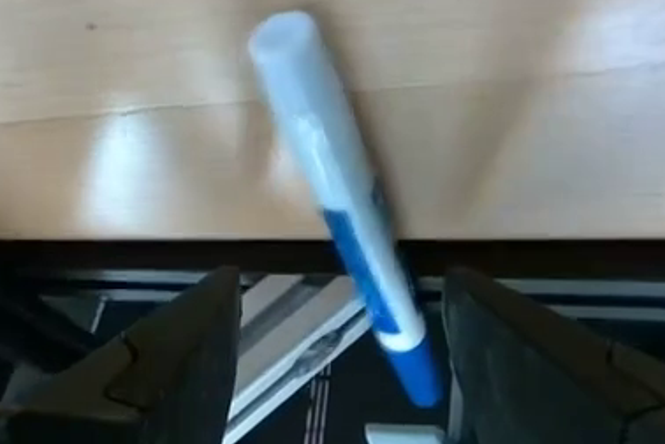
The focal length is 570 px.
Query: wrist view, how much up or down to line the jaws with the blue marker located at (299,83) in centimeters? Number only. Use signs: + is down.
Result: -4.3
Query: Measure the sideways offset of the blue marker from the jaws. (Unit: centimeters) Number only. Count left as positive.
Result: +0.6
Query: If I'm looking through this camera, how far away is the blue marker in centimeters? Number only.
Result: 7.4
